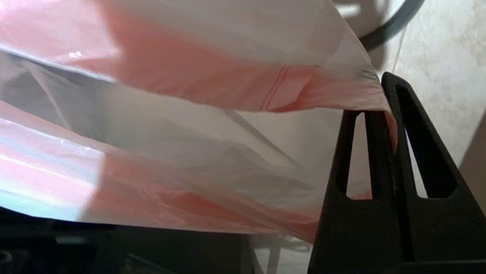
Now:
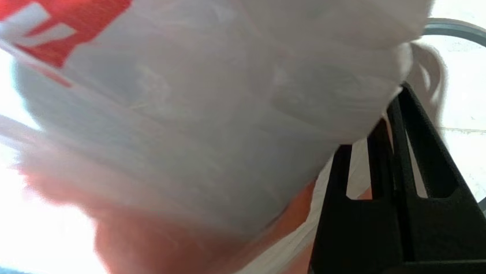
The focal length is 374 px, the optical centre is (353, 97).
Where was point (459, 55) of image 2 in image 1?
out of view
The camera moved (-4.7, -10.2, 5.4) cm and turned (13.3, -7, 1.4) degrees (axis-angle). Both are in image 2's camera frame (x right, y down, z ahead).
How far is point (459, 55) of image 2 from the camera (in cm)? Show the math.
Match in image 1: out of view, so can't triangulate
Estimated depth ≈ 35.6 cm
